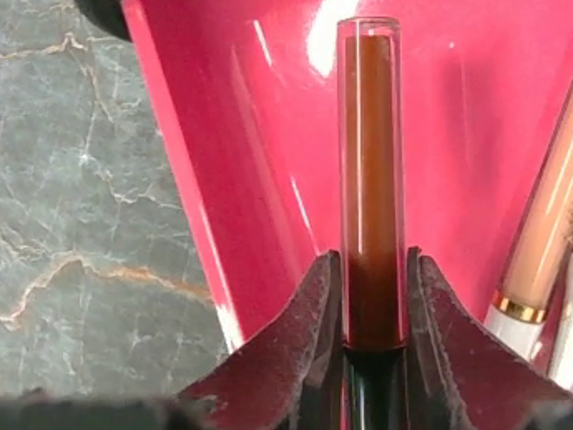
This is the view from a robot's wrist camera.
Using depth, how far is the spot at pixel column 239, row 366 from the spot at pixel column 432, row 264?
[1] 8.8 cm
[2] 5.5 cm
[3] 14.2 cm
2
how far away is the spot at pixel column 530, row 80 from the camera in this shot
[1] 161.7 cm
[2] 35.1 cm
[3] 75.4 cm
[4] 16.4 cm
4
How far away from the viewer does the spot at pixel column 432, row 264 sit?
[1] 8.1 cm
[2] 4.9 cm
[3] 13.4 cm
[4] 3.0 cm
3
